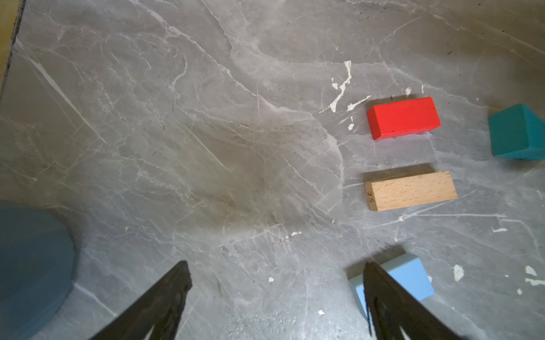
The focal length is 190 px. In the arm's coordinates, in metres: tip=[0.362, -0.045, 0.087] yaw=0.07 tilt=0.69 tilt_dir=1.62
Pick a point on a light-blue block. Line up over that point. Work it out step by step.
Light-blue block: pixel (406, 269)
Spot straight below the gripper: (272, 246)
Error right in the image: about 0.109 m
Error up in the image: about -0.016 m
Image right, in the arm's axes = (cos(yaw), sin(yaw)) = (cos(0.07), sin(0.07)) = (0.998, 0.070)
Image up, in the arm's axes = (-sin(yaw), cos(yaw)) = (-0.070, 0.998)
Move = error right * image right + error up * image up = 0.109 * (0.998, 0.070) + (-0.016) * (-0.070, 0.998) = (0.110, -0.008) m
Goal = tip + move = (0.362, -0.045) + (0.110, -0.008) = (0.472, -0.053) m
Distance to move = sqrt(0.110^2 + (-0.008)^2) = 0.110 m
Lined up before moving (within 0.02 m)? 0.110 >= 0.02, so no
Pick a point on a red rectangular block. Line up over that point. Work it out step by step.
Red rectangular block: pixel (407, 117)
Spot straight below the gripper: (272, 246)
Error right in the image: about 0.129 m
Error up in the image: about 0.110 m
Image right, in the arm's axes = (cos(yaw), sin(yaw)) = (cos(0.07), sin(0.07)) = (0.998, 0.070)
Image up, in the arm's axes = (-sin(yaw), cos(yaw)) = (-0.070, 0.998)
Move = error right * image right + error up * image up = 0.129 * (0.998, 0.070) + 0.110 * (-0.070, 0.998) = (0.121, 0.119) m
Goal = tip + move = (0.362, -0.045) + (0.121, 0.119) = (0.483, 0.074) m
Distance to move = sqrt(0.121^2 + 0.119^2) = 0.170 m
Lined up before moving (within 0.02 m)? 0.170 >= 0.02, so no
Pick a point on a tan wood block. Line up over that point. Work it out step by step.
Tan wood block: pixel (430, 188)
Spot straight below the gripper: (272, 246)
Error right in the image: about 0.141 m
Error up in the image: about 0.046 m
Image right, in the arm's axes = (cos(yaw), sin(yaw)) = (cos(0.07), sin(0.07)) = (0.998, 0.070)
Image up, in the arm's axes = (-sin(yaw), cos(yaw)) = (-0.070, 0.998)
Move = error right * image right + error up * image up = 0.141 * (0.998, 0.070) + 0.046 * (-0.070, 0.998) = (0.137, 0.056) m
Goal = tip + move = (0.362, -0.045) + (0.137, 0.056) = (0.499, 0.011) m
Distance to move = sqrt(0.137^2 + 0.056^2) = 0.148 m
Lined up before moving (within 0.02 m)? 0.148 >= 0.02, so no
